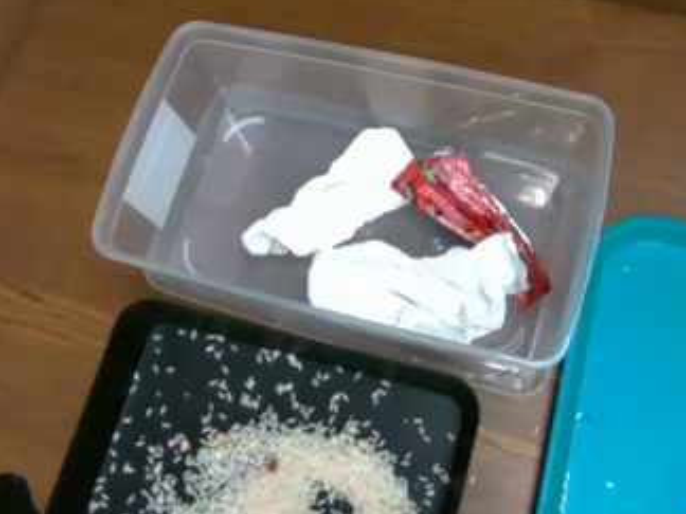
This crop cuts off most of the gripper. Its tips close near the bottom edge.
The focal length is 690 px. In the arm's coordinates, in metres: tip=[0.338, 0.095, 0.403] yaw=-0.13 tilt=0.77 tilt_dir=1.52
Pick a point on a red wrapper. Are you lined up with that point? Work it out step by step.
Red wrapper: at (439, 185)
Going straight down, the gripper lands at: (409, 495)
Offset right in the picture ≈ 0.024 m
Offset up in the picture ≈ 0.219 m
Picture right, in the arm's axes = (cos(yaw), sin(yaw)) = (cos(-0.13), sin(-0.13)) = (0.992, -0.130)
Picture up, in the arm's axes = (-sin(yaw), cos(yaw)) = (0.130, 0.992)
Move = offset right · picture right + offset up · picture up = 0.024 · (0.992, -0.130) + 0.219 · (0.130, 0.992) = (0.052, 0.214) m
Goal = tip + move = (0.338, 0.095) + (0.052, 0.214) = (0.390, 0.309) m
Length of the move = √(0.052² + 0.214²) = 0.220 m
Lined up (within 0.02 m)? 0.220 ≥ 0.02, so no
